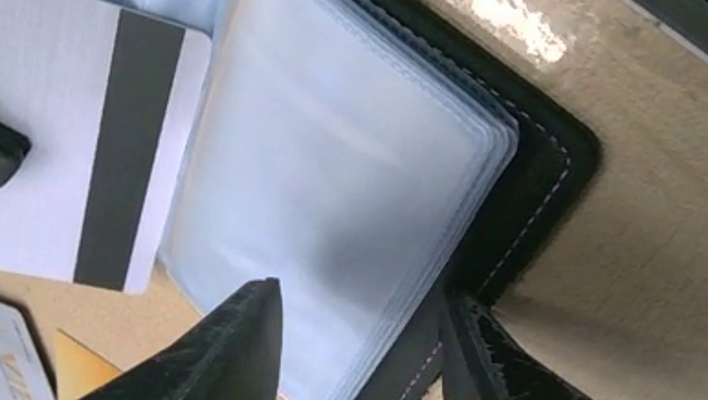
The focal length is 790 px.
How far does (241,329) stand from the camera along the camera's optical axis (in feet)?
0.383

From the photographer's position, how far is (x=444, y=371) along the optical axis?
149mm

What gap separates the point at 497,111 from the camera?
12.4cm

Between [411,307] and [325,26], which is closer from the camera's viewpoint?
[325,26]

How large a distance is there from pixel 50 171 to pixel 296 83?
72mm

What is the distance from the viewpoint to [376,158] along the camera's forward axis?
13.8 cm

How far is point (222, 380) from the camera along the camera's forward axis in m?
0.100

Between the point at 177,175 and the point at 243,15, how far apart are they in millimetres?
49

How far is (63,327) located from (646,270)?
21.1 centimetres

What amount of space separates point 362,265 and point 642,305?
5.3 centimetres

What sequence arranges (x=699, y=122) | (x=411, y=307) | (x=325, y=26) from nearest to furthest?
(x=699, y=122) → (x=325, y=26) → (x=411, y=307)

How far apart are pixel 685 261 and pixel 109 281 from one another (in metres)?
0.138

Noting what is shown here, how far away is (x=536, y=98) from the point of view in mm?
123

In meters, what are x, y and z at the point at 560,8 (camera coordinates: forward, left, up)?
(0.115, -0.031, 0.029)

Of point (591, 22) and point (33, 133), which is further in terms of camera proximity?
point (33, 133)

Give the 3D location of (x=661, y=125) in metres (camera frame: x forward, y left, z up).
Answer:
(0.113, -0.045, 0.011)

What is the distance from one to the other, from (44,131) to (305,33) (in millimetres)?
73

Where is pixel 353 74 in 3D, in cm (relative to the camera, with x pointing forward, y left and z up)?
(13.3, 0.0, 2.1)

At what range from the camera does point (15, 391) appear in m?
0.318

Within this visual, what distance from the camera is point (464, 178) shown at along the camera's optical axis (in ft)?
0.424

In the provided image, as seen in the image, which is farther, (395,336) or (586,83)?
(395,336)

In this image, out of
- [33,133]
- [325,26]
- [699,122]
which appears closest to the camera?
[699,122]

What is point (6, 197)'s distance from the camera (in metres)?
0.186
